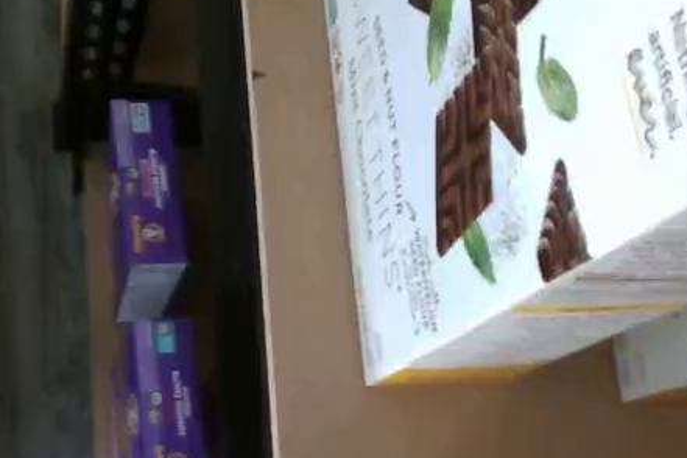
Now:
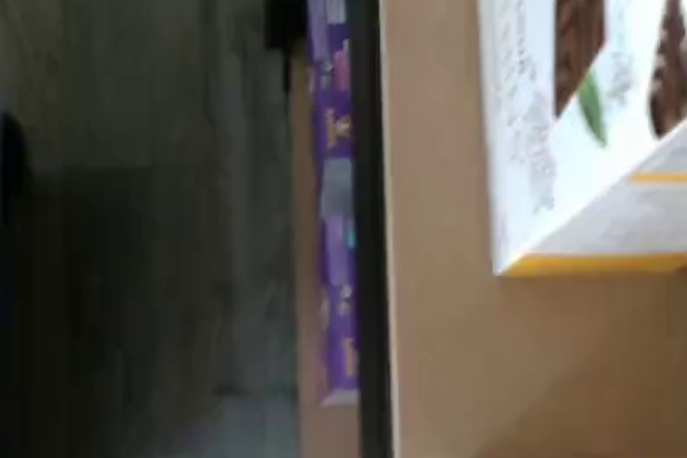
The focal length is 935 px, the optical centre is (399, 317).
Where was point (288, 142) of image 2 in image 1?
[80, 247]
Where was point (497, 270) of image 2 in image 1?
[370, 380]
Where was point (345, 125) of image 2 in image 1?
[153, 232]
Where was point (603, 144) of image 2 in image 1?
[492, 281]
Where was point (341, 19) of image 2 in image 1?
[147, 129]
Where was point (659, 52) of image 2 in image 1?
[547, 216]
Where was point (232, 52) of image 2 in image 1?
[19, 155]
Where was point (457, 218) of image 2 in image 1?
[330, 336]
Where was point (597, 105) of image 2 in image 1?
[485, 250]
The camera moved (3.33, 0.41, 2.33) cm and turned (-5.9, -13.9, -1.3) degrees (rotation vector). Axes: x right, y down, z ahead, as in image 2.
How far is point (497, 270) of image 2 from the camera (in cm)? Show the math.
In image 1: (370, 380)
Lens distortion: small
With the camera's turn undone = (370, 380) rotated by (5.9, 13.9, 1.3) degrees = (600, 285)
Shift in x = 600 - 497 = 103 px
Pixels from centre = 600 - 399 = 201 px
Depth = (focal length × move right - pixels from centre × move ahead) / shift = (935 × 3.33 - 201 × 2.33) / 103 = (3113.55 - 468.33) / 103 = 2645.22 / 103 = 25.7 cm
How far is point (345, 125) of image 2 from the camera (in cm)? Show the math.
In image 1: (153, 232)
Lens distortion: small
With the camera's turn undone = (153, 232) rotated by (5.9, 13.9, 1.3) degrees = (387, 135)
Shift in x = 387 - 345 = 42 px
Pixels from centre = 387 - 399 = -12 px
Depth = (focal length × move right - pixels from centre × move ahead) / shift = (935 × 3.33 - (-12) × 2.33) / 42 = (3113.55 - (-27.96)) / 42 = 3141.51 / 42 = 74.8 cm
